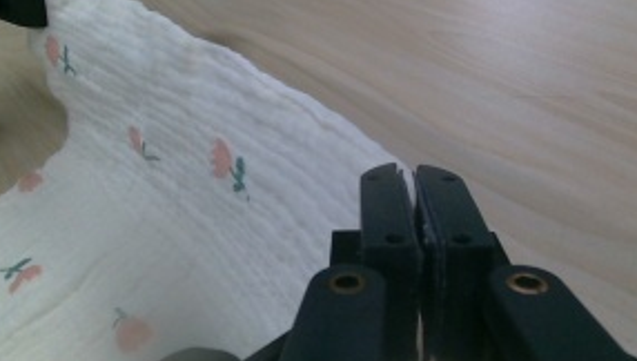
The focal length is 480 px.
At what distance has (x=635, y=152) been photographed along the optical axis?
0.18 m

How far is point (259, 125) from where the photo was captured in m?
0.18

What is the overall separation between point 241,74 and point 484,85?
0.12 metres

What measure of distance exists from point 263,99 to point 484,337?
0.13m

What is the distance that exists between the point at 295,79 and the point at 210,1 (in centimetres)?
14.0

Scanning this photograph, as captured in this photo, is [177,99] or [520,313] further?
[177,99]

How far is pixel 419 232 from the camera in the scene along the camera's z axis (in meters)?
0.09

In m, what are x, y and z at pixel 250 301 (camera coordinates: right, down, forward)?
(-0.026, 0.047, 0.191)

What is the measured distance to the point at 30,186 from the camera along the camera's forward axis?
0.986 ft

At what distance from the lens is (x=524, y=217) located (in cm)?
18.1

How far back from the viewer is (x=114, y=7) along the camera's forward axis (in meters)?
0.24

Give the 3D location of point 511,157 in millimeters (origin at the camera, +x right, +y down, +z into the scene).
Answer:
(82, -10, 200)

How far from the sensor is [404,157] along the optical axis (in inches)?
8.64

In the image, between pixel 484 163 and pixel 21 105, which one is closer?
pixel 484 163

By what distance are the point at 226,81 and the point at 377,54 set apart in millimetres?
110

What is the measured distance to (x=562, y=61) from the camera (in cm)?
22.2
